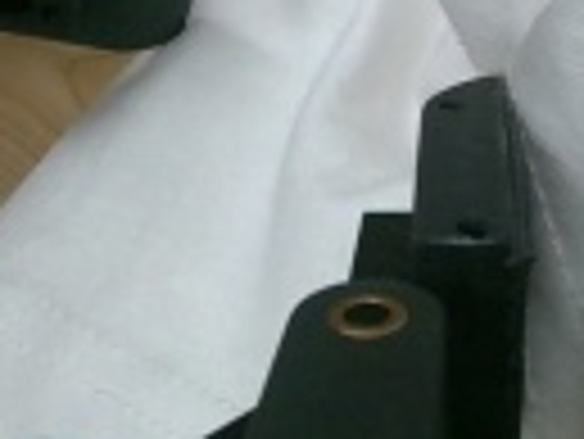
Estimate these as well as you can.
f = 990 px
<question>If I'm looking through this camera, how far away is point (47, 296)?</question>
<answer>Approximately 181 mm</answer>
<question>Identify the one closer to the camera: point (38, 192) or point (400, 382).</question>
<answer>Point (400, 382)</answer>
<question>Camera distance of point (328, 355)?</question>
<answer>Approximately 69 mm</answer>
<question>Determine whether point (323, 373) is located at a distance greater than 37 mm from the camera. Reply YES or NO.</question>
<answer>YES</answer>
